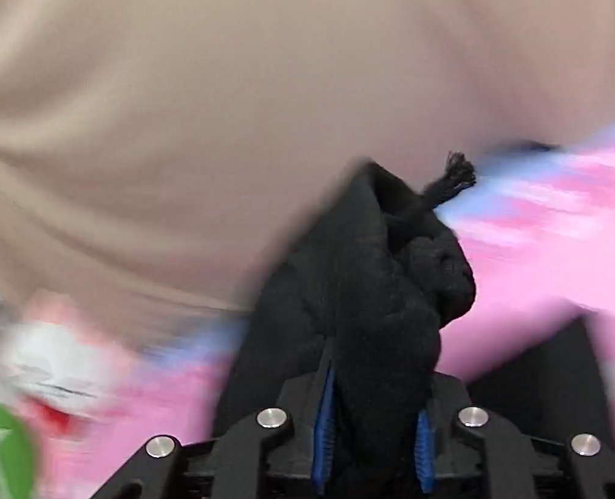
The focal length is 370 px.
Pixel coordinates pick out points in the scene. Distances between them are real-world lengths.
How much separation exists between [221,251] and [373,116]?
12.91 inches

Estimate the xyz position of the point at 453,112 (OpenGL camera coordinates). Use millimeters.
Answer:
(191, 187, -453)

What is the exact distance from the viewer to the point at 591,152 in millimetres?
357

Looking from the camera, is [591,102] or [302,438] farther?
[591,102]

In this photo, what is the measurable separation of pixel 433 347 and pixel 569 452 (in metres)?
0.041

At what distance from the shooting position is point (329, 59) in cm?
41.6

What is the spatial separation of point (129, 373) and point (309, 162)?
0.757 metres

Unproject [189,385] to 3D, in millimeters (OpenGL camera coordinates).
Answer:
(-212, -231, -598)

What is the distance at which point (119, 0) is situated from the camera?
36.4cm

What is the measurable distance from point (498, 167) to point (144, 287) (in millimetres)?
694

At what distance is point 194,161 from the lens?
1.649ft

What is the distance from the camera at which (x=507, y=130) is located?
1.509 ft

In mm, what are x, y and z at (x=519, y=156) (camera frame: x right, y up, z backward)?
(304, 139, -471)

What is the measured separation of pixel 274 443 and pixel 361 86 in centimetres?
44.5

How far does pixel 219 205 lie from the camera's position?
55.1 centimetres

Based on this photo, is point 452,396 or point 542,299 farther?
point 542,299

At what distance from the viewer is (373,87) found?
17.22 inches

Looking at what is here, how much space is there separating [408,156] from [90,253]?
0.629m

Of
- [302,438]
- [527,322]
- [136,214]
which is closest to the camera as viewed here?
[302,438]

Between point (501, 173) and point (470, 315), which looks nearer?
point (470, 315)

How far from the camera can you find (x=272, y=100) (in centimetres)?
44.7

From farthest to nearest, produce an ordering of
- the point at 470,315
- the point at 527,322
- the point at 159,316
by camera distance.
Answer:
1. the point at 159,316
2. the point at 470,315
3. the point at 527,322

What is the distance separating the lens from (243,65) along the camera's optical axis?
1.380 feet
